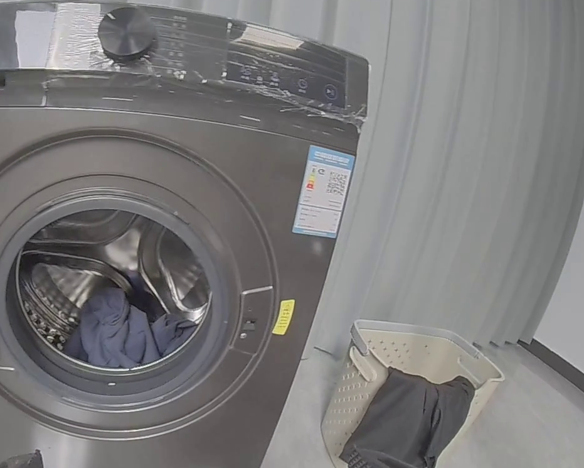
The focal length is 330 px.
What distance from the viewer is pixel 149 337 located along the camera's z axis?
1.821 feet

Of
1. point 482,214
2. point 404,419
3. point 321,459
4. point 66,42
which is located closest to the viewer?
point 66,42

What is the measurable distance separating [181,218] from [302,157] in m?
0.163

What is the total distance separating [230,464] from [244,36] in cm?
66.9

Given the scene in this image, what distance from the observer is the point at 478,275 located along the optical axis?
1552 mm

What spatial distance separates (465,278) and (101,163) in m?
1.593

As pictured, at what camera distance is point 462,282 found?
1517 millimetres

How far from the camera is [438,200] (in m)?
1.311

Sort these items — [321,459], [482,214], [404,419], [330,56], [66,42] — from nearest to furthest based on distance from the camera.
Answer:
[66,42] < [330,56] < [404,419] < [321,459] < [482,214]

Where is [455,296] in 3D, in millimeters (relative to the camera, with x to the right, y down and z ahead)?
(785, 265, 1534)

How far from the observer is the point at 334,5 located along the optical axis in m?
0.954

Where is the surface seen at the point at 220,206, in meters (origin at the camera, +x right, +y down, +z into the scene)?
(-0.084, -0.034, 0.391)

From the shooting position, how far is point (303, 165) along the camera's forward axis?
411 millimetres

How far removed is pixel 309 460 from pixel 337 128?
783 mm

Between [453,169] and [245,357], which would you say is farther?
[453,169]

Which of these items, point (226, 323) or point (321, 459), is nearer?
point (226, 323)

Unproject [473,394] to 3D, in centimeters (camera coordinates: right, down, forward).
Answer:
(44.0, 33.9, 68.5)

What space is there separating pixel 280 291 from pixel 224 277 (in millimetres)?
82

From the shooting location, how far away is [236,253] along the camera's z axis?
0.415 m

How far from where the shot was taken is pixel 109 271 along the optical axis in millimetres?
608

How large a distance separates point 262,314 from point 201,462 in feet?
1.020

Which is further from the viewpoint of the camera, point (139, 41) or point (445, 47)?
point (445, 47)

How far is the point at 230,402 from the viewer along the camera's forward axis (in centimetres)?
46.4
